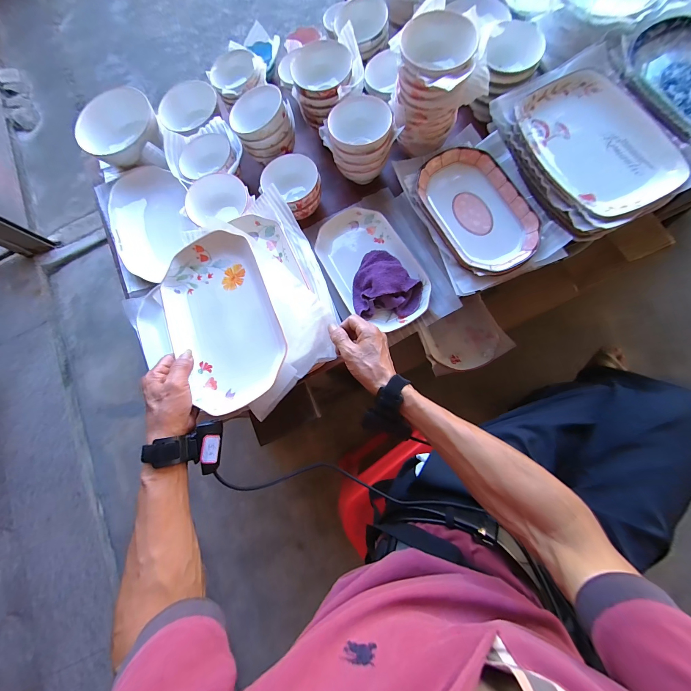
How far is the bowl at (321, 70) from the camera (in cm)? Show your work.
Endpoints: (290, 66), (352, 66)
True span ~ 12.9 cm
Apparent span = 352 - 290 = 62 px
Focal length ~ 290 px
Distance from the camera = focal length * true span / apparent span = 290 * 12.9 / 62 = 60.3 cm
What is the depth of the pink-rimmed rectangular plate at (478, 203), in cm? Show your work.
Endpoints: (434, 155), (518, 267)
True span ~ 28.1 cm
Apparent span = sqrt((518 - 434)**2 + (267 - 155)**2) = 140 px
Distance from the camera = focal length * true span / apparent span = 290 * 28.1 / 140 = 58.2 cm
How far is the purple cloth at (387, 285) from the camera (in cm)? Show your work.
Endpoints: (352, 285), (422, 285)
True span ~ 14.7 cm
Apparent span = 422 - 352 = 70 px
Distance from the camera = focal length * true span / apparent span = 290 * 14.7 / 70 = 60.9 cm
